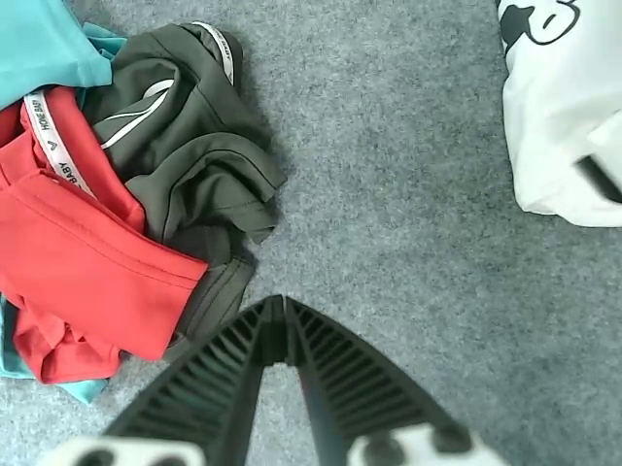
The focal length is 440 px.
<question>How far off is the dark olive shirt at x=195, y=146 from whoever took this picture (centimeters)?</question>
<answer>21.9 cm</answer>
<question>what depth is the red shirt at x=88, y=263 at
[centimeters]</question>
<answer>20.0 cm</answer>
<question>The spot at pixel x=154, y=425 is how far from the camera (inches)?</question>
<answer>3.3 in</answer>
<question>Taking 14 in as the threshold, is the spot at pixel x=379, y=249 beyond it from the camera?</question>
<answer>no</answer>
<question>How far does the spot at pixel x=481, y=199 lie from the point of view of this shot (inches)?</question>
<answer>9.8 in</answer>
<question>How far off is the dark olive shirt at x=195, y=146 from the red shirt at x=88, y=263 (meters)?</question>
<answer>0.074 m</answer>
